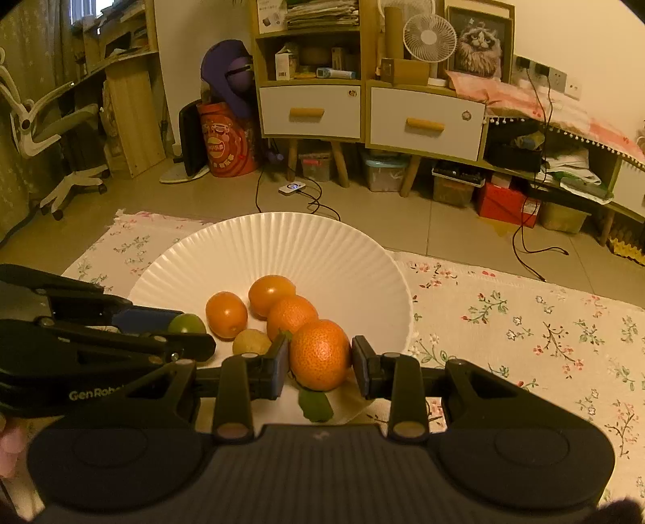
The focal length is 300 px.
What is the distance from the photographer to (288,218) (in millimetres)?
275

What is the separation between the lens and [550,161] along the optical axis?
0.72m

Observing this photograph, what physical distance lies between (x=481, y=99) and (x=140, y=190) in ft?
4.96

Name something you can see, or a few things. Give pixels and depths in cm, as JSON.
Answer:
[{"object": "white fluted plate", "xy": [281, 250], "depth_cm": 26.6}, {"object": "leafy mandarin", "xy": [320, 354], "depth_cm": 14.1}, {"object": "green fruit", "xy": [186, 323], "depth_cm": 17.7}, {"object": "floral cloth", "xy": [524, 322], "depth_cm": 21.7}]

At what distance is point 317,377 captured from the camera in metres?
0.14

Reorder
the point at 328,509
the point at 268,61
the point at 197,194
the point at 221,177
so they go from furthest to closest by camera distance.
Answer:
the point at 221,177
the point at 197,194
the point at 268,61
the point at 328,509

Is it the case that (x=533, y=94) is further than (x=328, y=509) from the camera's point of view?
Yes

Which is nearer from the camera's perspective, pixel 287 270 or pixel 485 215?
pixel 287 270

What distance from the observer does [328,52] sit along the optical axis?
0.88 metres

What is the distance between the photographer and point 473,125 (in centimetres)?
75.4

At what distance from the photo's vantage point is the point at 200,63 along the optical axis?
3.769ft

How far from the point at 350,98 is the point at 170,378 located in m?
0.97

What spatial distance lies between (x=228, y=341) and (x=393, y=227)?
77.8 centimetres

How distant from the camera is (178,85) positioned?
1.27 meters

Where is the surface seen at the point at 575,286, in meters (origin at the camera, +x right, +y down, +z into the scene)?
(0.778, 0.040, 0.665)

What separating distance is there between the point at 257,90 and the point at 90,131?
4.434ft

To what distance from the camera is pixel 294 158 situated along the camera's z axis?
43.13 inches

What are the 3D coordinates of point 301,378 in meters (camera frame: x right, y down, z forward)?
(-0.009, 0.053, 0.144)
